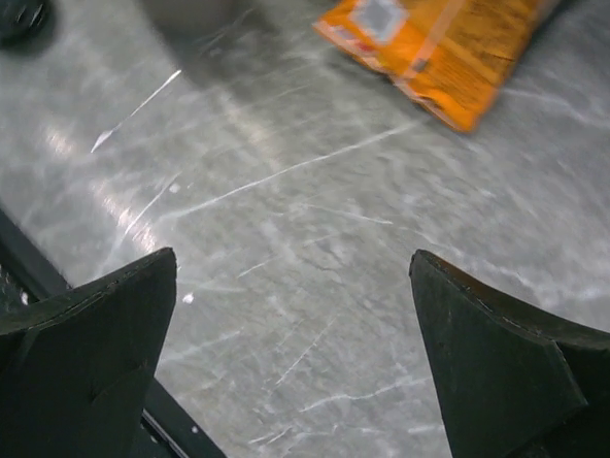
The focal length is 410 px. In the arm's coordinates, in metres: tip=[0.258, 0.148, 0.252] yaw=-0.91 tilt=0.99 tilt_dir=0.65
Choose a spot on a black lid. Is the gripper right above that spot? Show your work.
Black lid: pixel (10, 6)
Spot straight below the gripper: (301, 255)
Gap right in the picture ≈ -0.287 m
Gap up in the picture ≈ 0.240 m
Picture right, in the arm's axes = (cos(yaw), sin(yaw)) = (cos(-0.91), sin(-0.91)) = (0.614, -0.790)
Picture up, in the arm's axes = (-sin(yaw), cos(yaw)) = (0.790, 0.614)
Move = gap right × picture right + gap up × picture up = -0.287 × (0.614, -0.790) + 0.240 × (0.790, 0.614) = (0.013, 0.374) m
New position = tip + move = (0.258, 0.148) + (0.013, 0.374) = (0.271, 0.522) m
Length of the move = √(0.013² + 0.374²) = 0.374 m
Lined up (within 0.02 m)? 0.374 ≥ 0.02, so no
